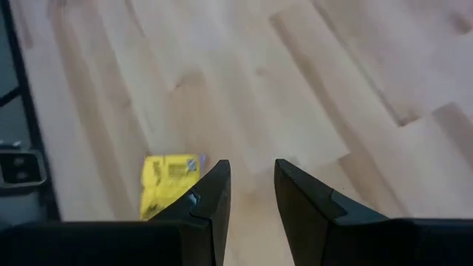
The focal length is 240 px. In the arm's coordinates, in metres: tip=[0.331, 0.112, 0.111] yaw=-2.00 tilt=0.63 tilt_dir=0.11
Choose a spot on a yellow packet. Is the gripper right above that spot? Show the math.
Yellow packet: pixel (171, 171)
Spot straight below the gripper: (292, 173)
Offset right in the image ≈ -0.118 m
Offset up in the image ≈ 0.001 m
Image right, in the arm's axes = (cos(yaw), sin(yaw)) = (cos(-2.00), sin(-2.00)) = (-0.416, -0.909)
Image up, in the arm's axes = (-sin(yaw), cos(yaw)) = (0.909, -0.416)
Move = offset right × image right + offset up × image up = -0.118 × (-0.416, -0.909) + 0.001 × (0.909, -0.416) = (0.050, 0.107) m
Target = tip + move = (0.331, 0.112) + (0.050, 0.107) = (0.381, 0.219) m
Length of the move = √(0.050² + 0.107²) = 0.118 m
Lined up (within 0.02 m)? 0.118 ≥ 0.02, so no
